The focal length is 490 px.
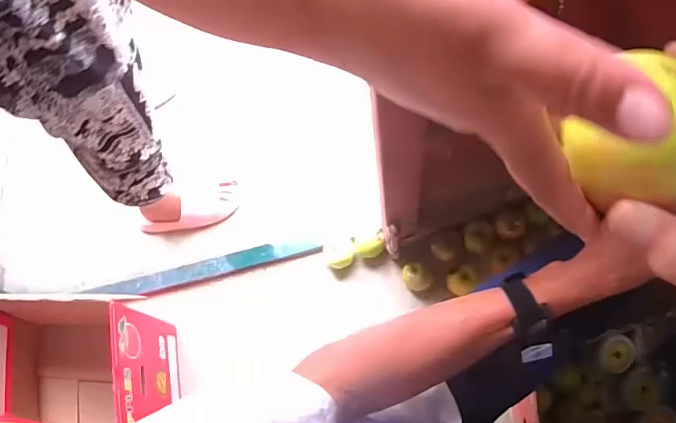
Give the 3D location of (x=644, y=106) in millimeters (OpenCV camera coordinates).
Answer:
(79, -24, 104)

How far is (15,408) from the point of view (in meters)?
0.846

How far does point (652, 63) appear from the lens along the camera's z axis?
15.2 cm

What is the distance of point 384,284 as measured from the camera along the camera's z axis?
3.187ft

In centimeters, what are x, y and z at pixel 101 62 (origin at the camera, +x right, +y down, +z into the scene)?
(-28.1, -16.4, 50.0)

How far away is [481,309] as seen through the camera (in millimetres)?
404

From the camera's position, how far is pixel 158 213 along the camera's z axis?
1.022 meters

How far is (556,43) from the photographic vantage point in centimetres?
11.0

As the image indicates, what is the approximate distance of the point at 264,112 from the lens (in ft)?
3.723

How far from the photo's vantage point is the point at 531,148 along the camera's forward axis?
6.43 inches

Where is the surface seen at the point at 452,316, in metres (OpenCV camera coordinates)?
(0.097, 0.092, 0.403)

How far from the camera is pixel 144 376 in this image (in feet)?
2.585
